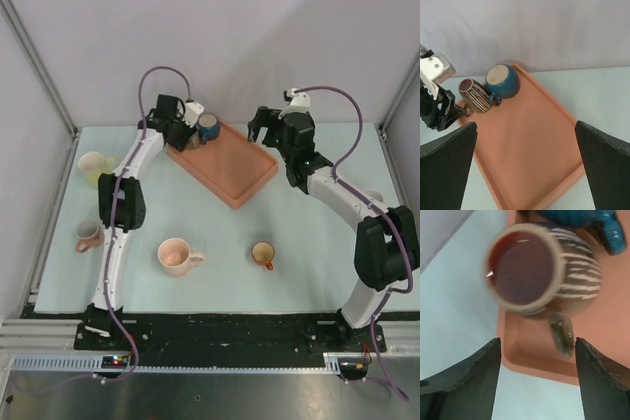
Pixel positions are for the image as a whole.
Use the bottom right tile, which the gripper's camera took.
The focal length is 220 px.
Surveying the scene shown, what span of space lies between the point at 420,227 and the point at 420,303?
8.3 centimetres

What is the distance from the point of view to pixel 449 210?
0.703ft

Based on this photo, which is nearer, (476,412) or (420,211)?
(476,412)

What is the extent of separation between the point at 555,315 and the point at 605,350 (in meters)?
0.08

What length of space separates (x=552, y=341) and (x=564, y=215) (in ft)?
0.34

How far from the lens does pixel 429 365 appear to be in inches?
10.29

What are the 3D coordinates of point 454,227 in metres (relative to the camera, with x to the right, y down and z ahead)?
(-0.071, -0.089, 0.228)

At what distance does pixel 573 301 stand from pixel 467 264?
15.1 cm

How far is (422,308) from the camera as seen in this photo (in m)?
0.25

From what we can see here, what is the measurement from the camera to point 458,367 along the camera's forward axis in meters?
0.10

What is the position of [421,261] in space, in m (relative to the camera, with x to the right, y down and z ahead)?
(-0.112, -0.059, 0.246)

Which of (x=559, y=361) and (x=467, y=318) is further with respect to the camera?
(x=467, y=318)

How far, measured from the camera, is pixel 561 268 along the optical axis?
9.1cm

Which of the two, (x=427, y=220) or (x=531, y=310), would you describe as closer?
(x=531, y=310)

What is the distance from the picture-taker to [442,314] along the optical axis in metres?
0.25

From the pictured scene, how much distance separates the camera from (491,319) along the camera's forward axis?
226mm

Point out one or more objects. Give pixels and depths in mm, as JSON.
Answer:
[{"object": "striped mug", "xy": [544, 276], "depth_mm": 94}]

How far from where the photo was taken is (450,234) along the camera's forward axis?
23.1 cm
